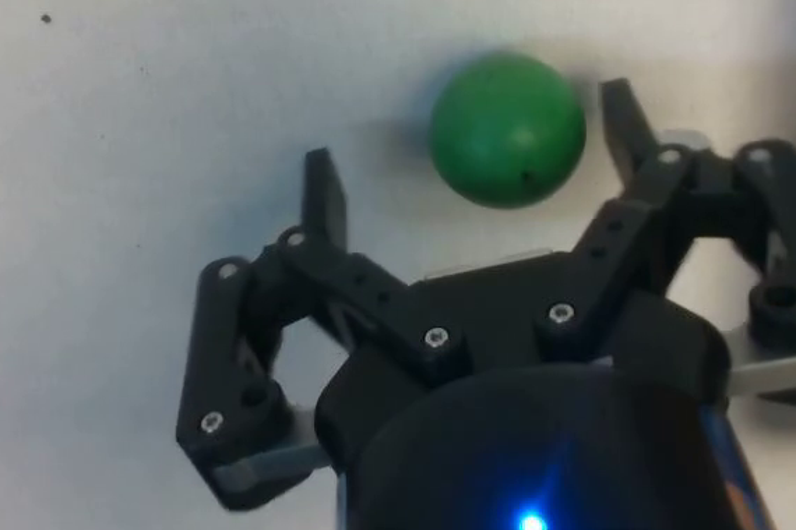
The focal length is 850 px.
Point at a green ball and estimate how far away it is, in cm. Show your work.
Location: (506, 130)
Edge pixels: (464, 195), (550, 67)
Size in pixels = √((550 − 464)² + (195 − 67)²) = 154 px
True size ≈ 4.2 cm
Distance = focal length × true size / size in pixels = 850 × 4.2 / 154 = 23.2 cm
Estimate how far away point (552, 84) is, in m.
0.227
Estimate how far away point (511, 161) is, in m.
0.225
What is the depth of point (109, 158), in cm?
28.0
